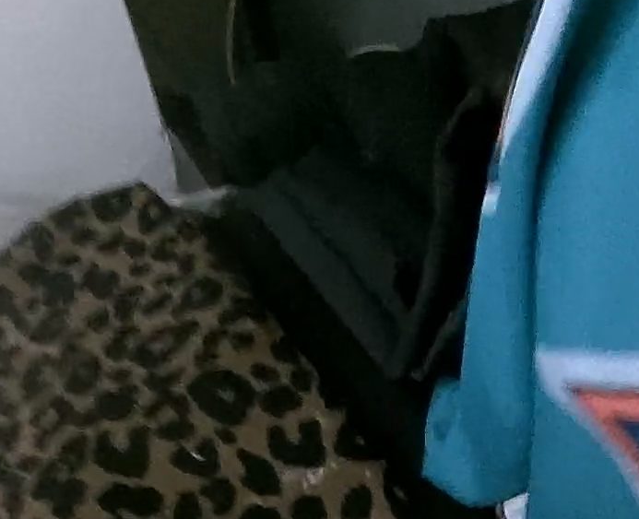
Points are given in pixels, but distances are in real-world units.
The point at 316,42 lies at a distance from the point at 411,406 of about 16 in.
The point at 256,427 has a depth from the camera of 11 in.
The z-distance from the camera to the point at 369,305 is 13 in.
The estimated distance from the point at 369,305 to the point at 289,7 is 14 in.
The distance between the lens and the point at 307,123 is 15 in.
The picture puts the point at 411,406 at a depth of 12 in.
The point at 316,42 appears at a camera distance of 24 in.
